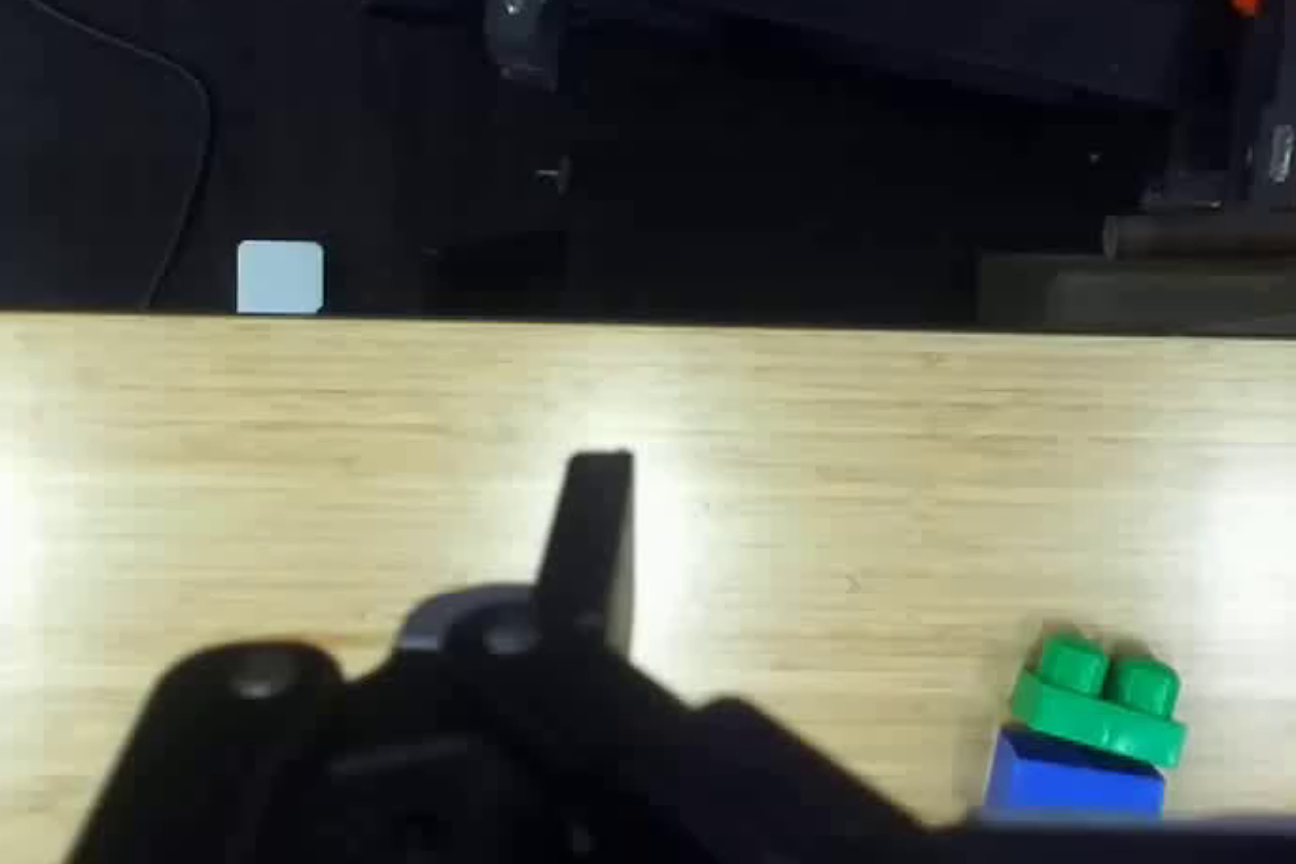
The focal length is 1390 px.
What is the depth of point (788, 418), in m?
0.565
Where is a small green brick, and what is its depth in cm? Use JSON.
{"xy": [1068, 664], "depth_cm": 55.6}
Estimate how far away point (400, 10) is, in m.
1.397
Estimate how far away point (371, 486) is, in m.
0.560
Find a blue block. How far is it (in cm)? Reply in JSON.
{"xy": [1050, 777], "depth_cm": 55.3}
